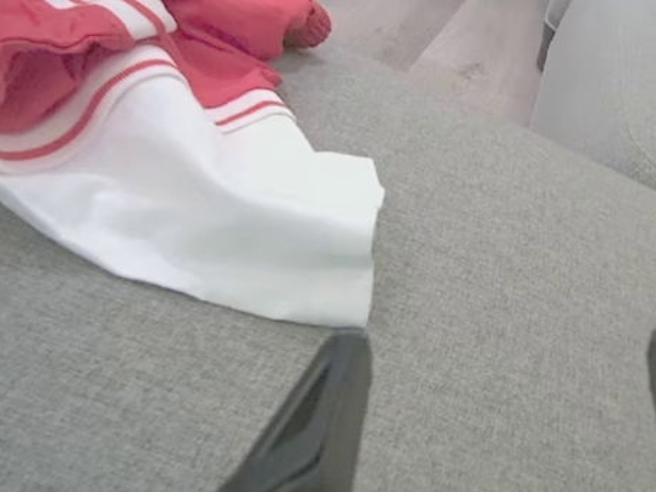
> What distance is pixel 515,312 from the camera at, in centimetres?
The camera is 24.8cm from pixel 515,312.
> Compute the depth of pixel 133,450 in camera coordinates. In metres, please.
0.178m, roughly.
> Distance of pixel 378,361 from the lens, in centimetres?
The camera is 21.5cm from pixel 378,361.
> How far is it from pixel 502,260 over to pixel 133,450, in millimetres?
~155mm
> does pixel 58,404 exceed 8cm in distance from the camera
Yes
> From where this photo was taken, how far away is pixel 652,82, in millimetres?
Roughly 712mm.
